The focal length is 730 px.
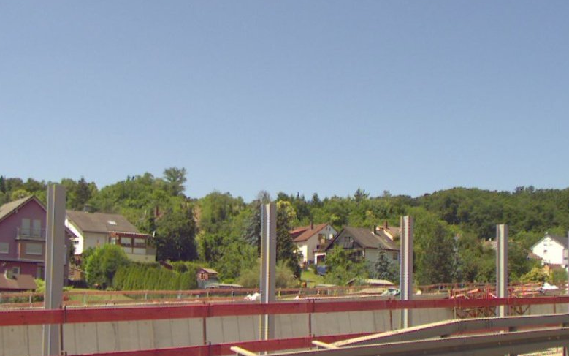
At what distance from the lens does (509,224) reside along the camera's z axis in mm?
22449

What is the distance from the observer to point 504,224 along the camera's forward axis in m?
22.6

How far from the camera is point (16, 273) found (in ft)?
229

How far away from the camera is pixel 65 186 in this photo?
454 inches

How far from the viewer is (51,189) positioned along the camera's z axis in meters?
11.6
